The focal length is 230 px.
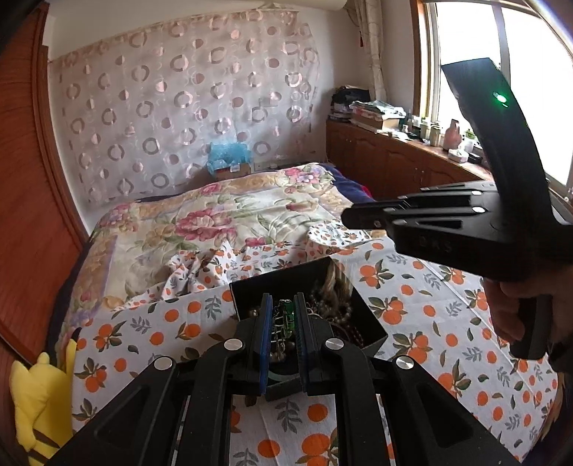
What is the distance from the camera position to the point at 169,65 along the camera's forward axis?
49.05 inches

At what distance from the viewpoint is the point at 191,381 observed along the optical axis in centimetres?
6.0

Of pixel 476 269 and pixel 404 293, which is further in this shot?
pixel 404 293

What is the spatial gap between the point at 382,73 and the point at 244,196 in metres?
1.710

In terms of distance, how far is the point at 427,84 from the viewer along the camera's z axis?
1340mm

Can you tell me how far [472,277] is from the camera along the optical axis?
0.305 meters

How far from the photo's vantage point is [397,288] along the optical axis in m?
0.303

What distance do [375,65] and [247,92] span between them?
3.806ft

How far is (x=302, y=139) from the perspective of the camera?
79.43 inches

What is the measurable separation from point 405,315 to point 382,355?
72mm

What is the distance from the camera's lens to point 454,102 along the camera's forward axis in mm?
1239

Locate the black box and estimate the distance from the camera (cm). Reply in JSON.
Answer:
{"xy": [372, 325], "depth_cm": 20.8}

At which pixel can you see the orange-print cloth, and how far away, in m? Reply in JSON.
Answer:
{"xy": [432, 287], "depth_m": 0.298}

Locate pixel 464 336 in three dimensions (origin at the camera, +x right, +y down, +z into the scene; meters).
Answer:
(0.249, 0.139, 0.220)

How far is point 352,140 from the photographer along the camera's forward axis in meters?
1.803

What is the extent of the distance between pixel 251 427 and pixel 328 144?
2.301 meters

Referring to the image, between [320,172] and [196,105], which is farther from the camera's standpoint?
[196,105]

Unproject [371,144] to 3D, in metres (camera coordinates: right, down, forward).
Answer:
(0.668, -0.694, 1.611)

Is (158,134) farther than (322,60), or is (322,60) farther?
(322,60)
